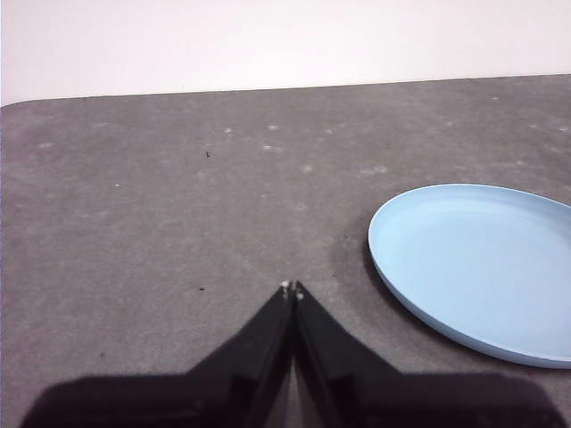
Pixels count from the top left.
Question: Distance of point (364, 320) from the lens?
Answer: Roughly 27.5 centimeters from the viewpoint.

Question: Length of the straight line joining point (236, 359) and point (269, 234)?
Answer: About 27.5 centimeters.

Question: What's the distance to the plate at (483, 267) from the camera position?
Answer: Somewhere near 31.6 centimeters.

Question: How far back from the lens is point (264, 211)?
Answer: 39.0 centimeters, roughly.

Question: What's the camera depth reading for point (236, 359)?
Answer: That's 8.4 centimeters.

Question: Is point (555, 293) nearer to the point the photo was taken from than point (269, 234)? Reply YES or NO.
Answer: YES.

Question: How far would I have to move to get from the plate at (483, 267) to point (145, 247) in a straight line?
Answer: They're about 27.3 centimeters apart.

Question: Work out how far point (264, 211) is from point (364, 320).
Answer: It comes to 15.7 centimeters.

